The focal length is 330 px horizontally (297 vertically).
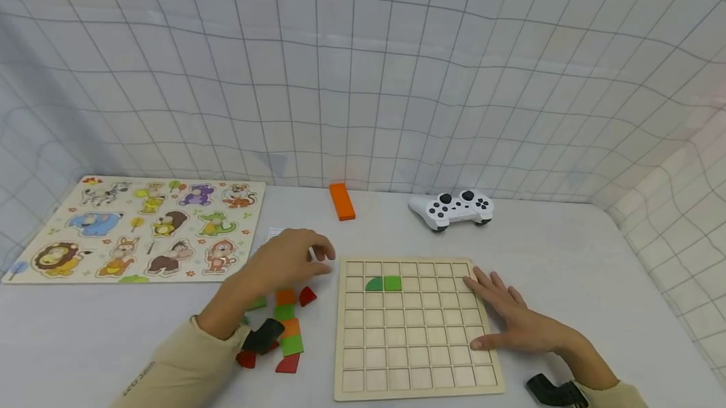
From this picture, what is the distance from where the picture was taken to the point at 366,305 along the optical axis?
1.563 feet

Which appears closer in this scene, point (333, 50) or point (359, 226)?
point (333, 50)

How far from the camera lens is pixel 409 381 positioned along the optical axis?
1.338ft

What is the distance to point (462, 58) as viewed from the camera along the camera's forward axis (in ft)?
1.450

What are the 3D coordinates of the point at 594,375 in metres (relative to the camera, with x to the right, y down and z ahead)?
(0.270, 0.223, 0.348)

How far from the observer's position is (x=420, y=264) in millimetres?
531

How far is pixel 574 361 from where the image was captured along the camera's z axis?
370 millimetres

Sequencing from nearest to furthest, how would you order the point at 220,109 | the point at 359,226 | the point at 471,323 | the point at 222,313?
1. the point at 222,313
2. the point at 471,323
3. the point at 220,109
4. the point at 359,226

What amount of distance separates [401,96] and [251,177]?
1.032ft

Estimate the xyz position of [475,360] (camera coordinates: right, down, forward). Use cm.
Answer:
(15.4, 23.9, 42.7)

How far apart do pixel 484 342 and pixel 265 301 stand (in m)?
0.313

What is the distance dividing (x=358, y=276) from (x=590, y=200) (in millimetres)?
538

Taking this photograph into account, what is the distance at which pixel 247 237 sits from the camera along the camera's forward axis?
21.32 inches

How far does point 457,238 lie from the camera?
0.578 meters

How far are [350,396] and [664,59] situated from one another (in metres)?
0.656

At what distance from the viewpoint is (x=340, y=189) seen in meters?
0.630

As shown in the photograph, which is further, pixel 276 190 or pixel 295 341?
pixel 276 190

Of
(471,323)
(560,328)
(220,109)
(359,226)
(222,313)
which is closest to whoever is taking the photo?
(222,313)

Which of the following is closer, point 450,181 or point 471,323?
point 471,323

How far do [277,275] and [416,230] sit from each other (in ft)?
0.951

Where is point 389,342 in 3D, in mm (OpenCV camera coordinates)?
(36, 211, 439)

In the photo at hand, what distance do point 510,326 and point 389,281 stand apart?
0.188m

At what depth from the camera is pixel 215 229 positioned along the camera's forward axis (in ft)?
1.810
